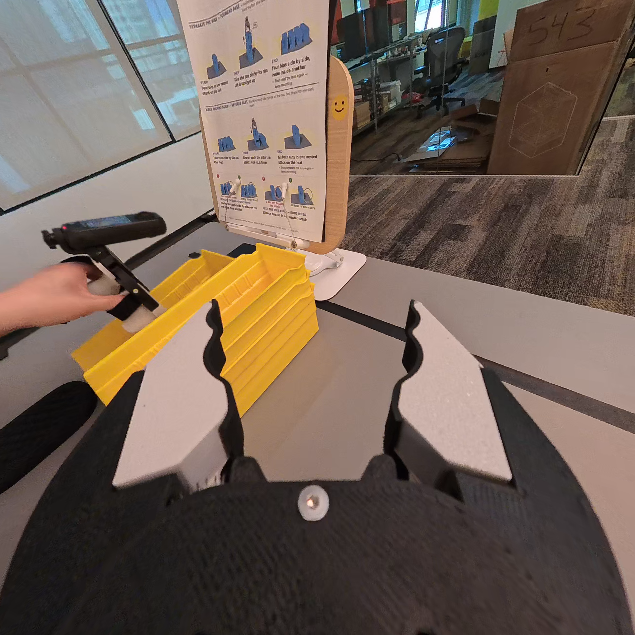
The camera is separated from the wooden stand @ (340,159) by 342 millimetres.
The camera is separated from the grey table @ (464,329) by 409 millimetres.
The camera is separated from pixel (268,523) by 47 millimetres.
The camera is separated from pixel (386,33) by 3605 millimetres.
